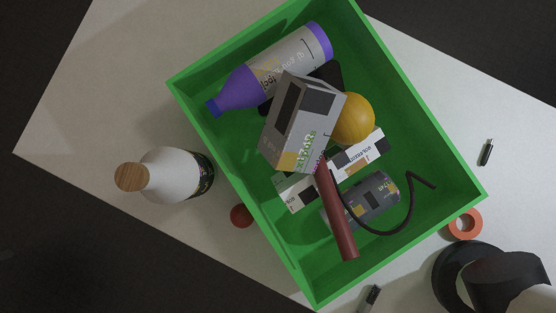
Question: Do you think the bottle at <168, 175> or the bolt at <370, 299> is closer to the camera?
Answer: bottle

Question: How far does the box at <300, 123> lie from the point of view of this shot in cm? Number only.
Answer: 51.2

Question: Camera distance of point <156, 127> in cm? Number only.
Answer: 69.3

Question: In this image, which is closer: point <338, 149> or point <282, 150>?
Answer: point <282, 150>

Question: Please determine how far apart the box at <300, 123> and the bolt at <370, 299> are. Give it in cm. Number only.
Answer: 34.5

Question: Which sits further from the lens, point <498, 73> or point <298, 31>?
Answer: point <498, 73>

Question: Guess how far point <174, 72> is from the lens. Give it in cm. Number only.
Answer: 69.6

